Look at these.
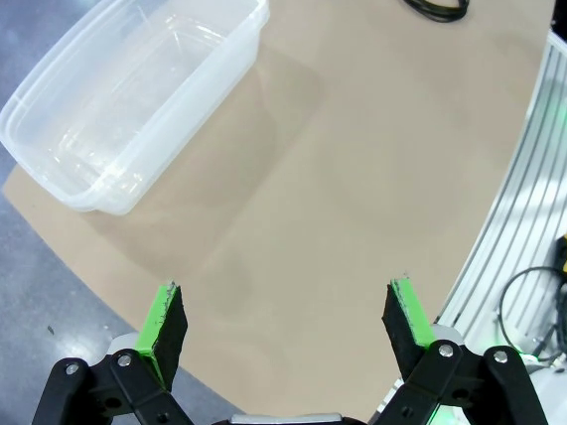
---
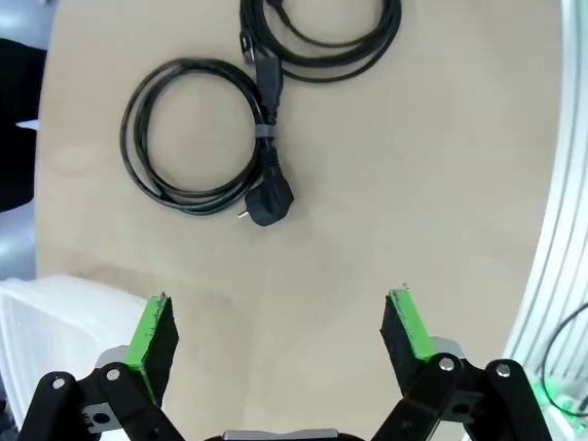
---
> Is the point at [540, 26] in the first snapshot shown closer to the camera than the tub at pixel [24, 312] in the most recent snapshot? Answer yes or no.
No.
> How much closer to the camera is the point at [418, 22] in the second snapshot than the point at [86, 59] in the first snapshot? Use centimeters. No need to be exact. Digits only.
11
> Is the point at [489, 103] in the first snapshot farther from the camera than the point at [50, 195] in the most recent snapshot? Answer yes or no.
Yes.
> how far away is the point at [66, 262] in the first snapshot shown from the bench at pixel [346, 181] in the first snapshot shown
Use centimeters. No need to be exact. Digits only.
37
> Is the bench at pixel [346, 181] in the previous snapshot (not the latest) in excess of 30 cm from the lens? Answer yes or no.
Yes.
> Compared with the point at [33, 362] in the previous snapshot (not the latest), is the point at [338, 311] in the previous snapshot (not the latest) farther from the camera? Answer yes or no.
No.
